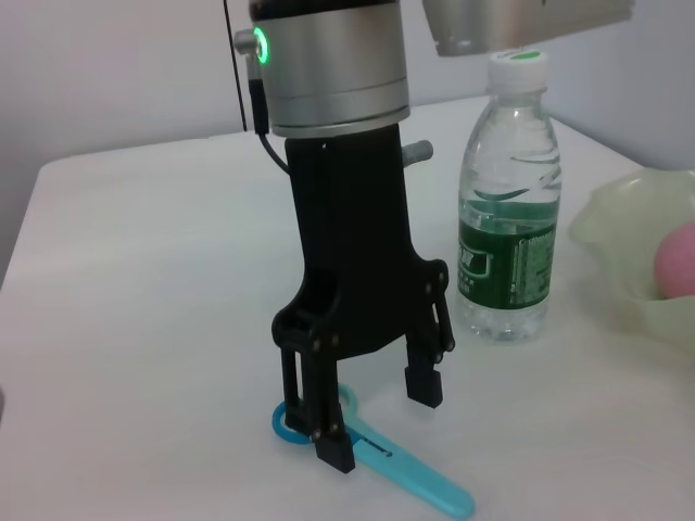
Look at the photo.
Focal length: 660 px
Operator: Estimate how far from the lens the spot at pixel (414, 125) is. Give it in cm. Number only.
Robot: 81.4
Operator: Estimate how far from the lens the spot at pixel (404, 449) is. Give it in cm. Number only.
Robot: 35.2
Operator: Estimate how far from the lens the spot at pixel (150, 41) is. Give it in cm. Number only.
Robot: 76.0
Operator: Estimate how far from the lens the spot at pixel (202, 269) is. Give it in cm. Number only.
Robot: 53.4
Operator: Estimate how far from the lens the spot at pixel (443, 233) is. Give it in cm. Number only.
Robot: 56.6
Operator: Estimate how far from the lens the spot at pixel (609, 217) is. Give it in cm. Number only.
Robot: 48.1
